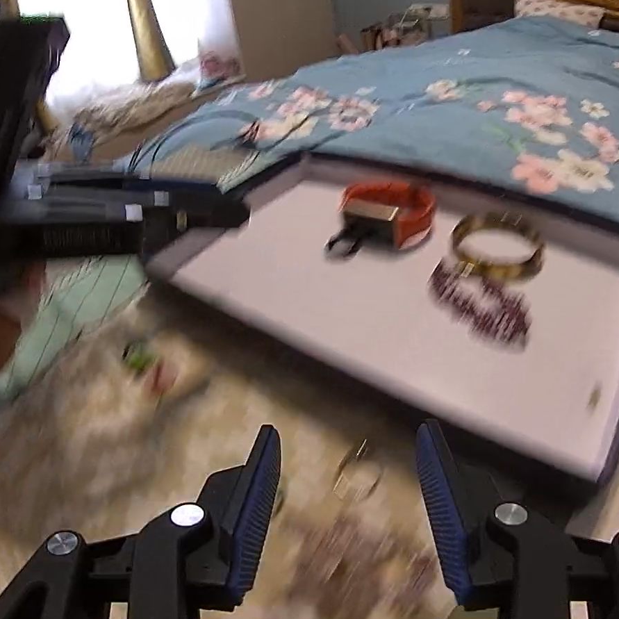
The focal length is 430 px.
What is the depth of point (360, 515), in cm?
15.7
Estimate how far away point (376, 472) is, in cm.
17.1
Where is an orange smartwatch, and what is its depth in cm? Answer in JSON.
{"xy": [391, 215], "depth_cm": 26.2}
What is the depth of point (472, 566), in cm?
6.6
